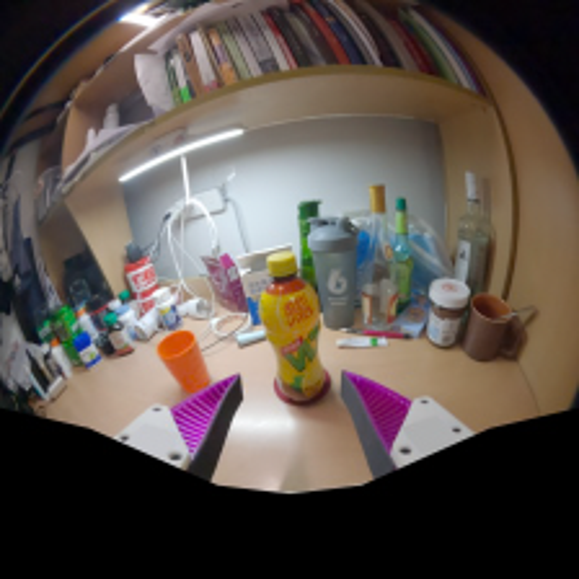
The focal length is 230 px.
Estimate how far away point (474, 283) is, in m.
0.339
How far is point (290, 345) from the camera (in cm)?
23.8
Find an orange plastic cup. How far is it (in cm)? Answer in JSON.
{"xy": [182, 355], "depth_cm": 30.5}
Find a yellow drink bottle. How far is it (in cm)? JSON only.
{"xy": [290, 306], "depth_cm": 22.0}
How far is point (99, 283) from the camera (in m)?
0.584
